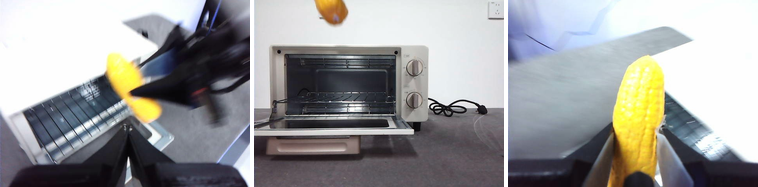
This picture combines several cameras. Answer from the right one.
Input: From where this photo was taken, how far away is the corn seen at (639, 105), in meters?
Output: approximately 0.111 m
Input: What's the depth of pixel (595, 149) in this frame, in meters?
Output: approximately 0.088 m
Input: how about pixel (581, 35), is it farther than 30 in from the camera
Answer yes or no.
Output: yes
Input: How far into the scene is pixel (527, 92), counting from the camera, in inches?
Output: approximately 20.5 in
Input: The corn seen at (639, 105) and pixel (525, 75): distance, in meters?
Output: approximately 0.595 m
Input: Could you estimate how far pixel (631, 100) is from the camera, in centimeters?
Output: approximately 11.2 cm
